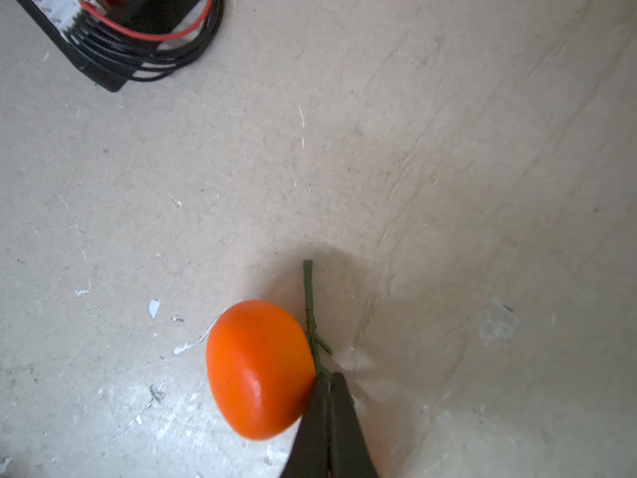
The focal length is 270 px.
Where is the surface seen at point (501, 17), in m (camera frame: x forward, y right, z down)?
(0.117, 0.081, -0.092)

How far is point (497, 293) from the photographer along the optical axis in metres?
0.112

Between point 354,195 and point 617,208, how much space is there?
10.9cm

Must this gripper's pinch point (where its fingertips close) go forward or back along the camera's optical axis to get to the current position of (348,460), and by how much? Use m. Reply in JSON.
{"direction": "back", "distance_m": 0.034}

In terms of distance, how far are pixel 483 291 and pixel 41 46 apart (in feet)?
0.784

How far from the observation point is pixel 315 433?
6.8 cm

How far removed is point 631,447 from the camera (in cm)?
10.4

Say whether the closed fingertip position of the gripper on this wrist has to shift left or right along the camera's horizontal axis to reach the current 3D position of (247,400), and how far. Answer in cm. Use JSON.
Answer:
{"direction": "left", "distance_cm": 2.5}

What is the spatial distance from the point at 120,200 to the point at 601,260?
0.215m

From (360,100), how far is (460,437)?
0.467 ft

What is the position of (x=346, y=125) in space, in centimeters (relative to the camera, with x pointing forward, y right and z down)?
(12.1, 1.3, -4.8)

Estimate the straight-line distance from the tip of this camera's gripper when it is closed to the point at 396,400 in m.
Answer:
0.038

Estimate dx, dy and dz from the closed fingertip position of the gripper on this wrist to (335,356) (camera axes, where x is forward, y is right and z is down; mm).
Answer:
(22, 5, -3)

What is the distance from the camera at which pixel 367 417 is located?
11.5 centimetres

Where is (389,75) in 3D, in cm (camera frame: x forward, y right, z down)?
(12.0, 3.2, -6.9)

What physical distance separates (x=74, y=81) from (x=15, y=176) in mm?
53

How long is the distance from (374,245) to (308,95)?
7.0 cm

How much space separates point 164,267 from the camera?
0.127 metres

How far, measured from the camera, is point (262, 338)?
89mm

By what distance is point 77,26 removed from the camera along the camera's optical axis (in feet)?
0.375

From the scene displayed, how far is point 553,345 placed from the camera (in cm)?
10.9

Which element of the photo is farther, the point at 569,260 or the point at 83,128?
the point at 83,128

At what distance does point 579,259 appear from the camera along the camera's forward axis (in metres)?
0.109
